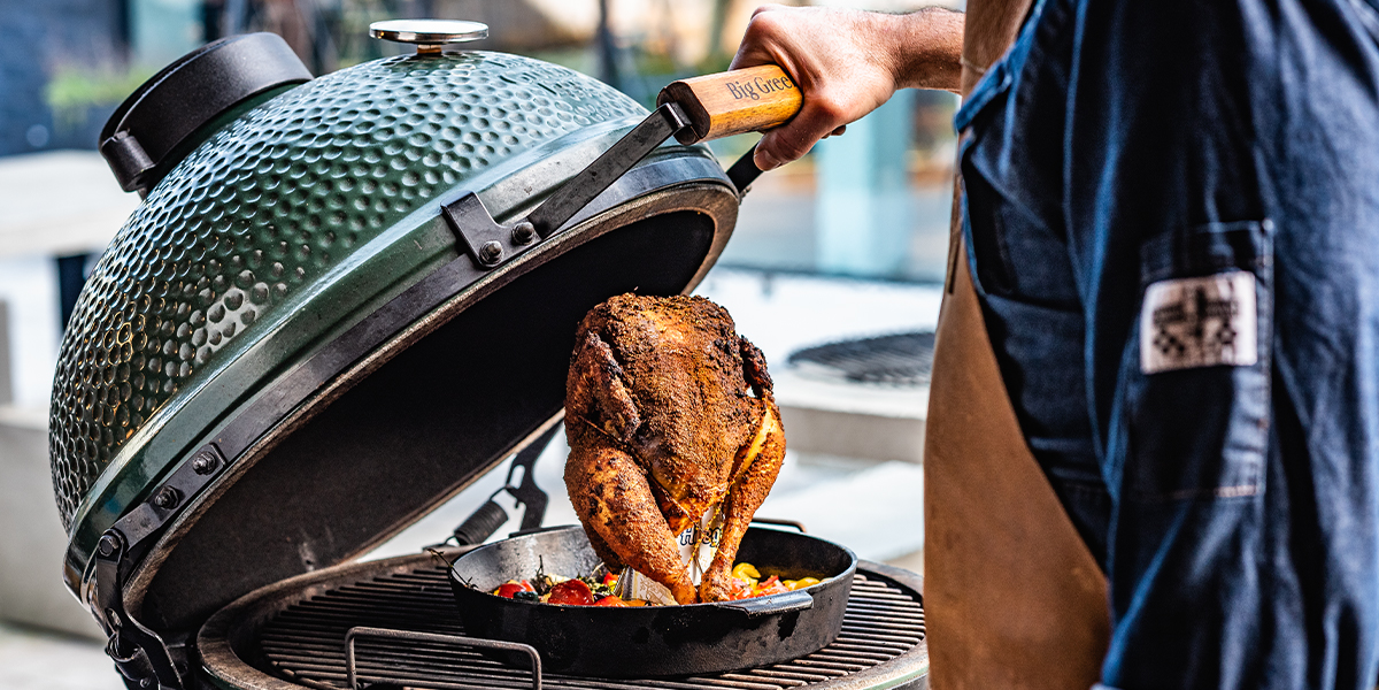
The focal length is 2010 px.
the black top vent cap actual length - 0.5 feet.
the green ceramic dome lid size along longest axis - 1.6 feet.
